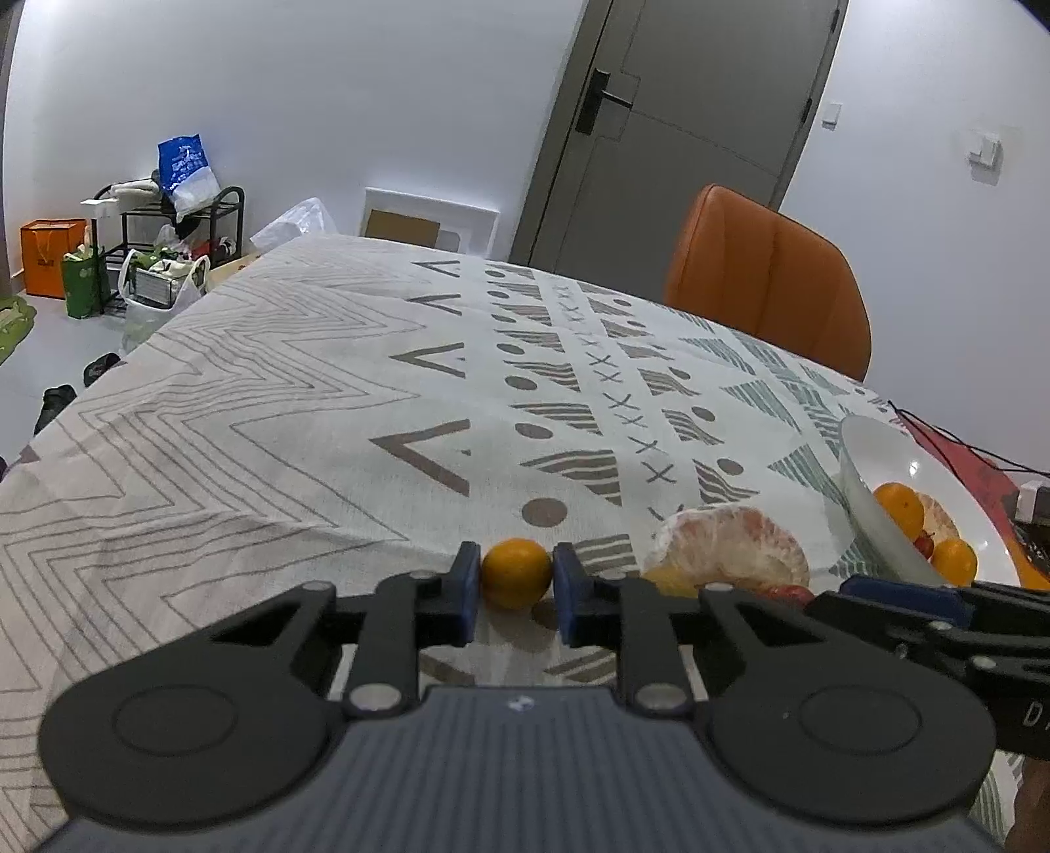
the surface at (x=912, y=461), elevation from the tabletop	2 cm
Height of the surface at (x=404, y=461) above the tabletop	0 cm
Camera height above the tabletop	14 cm
